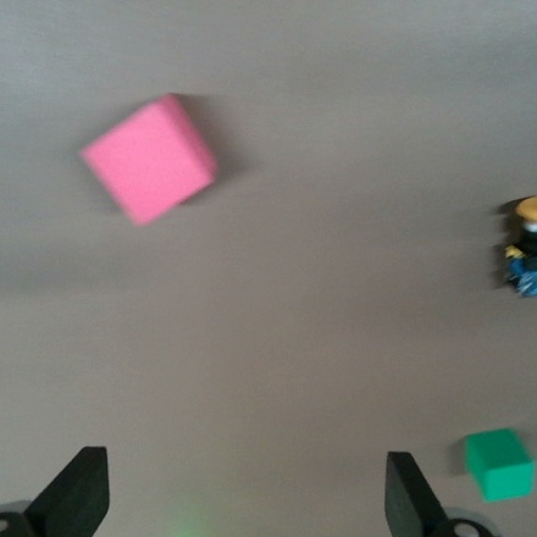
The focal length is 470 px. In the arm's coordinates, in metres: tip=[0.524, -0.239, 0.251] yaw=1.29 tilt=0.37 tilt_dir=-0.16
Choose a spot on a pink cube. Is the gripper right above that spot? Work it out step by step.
Pink cube: pixel (153, 161)
Spot straight below the gripper: (248, 239)
Gap right in the image: about -0.058 m
Gap up in the image: about 0.075 m
Image right, in the arm's axes = (cos(yaw), sin(yaw)) = (cos(1.29), sin(1.29)) = (0.277, 0.961)
Image up, in the arm's axes = (-sin(yaw), cos(yaw)) = (-0.961, 0.277)
Move = gap right * image right + gap up * image up = -0.058 * (0.277, 0.961) + 0.075 * (-0.961, 0.277) = (-0.088, -0.035) m
Target = tip + move = (0.524, -0.239) + (-0.088, -0.035) = (0.436, -0.274) m
Length of the move = sqrt((-0.088)^2 + (-0.035)^2) = 0.095 m
Lined up (within 0.02 m)? 0.095 >= 0.02, so no
